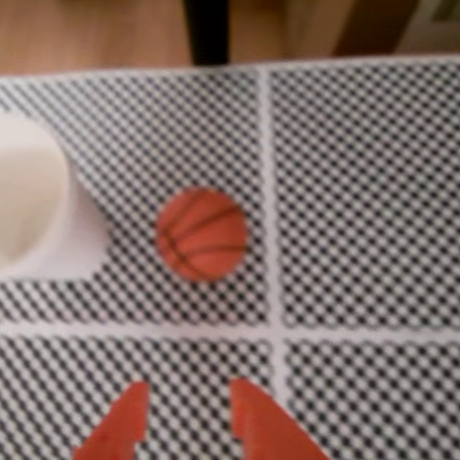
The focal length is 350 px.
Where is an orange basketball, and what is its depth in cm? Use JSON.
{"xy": [201, 240], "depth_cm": 19.5}
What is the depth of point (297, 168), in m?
0.260
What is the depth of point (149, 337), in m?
0.240
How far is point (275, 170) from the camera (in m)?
0.261
